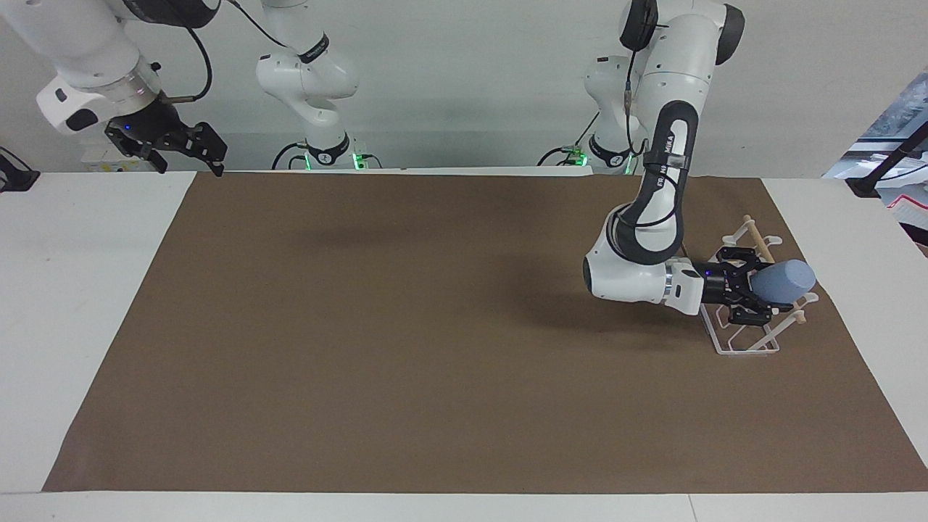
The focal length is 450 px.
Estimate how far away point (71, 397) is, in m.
0.864
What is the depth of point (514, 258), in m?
1.079
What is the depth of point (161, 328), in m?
0.953
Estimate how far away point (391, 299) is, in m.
1.011
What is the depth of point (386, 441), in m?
0.832
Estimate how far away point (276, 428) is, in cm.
84.1
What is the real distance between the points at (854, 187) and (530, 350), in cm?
108.1
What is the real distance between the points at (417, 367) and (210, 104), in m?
1.472
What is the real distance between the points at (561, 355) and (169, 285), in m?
0.892
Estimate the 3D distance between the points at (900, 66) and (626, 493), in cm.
202.3
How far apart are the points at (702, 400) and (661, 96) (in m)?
0.585
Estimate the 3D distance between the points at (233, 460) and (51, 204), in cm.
88.3
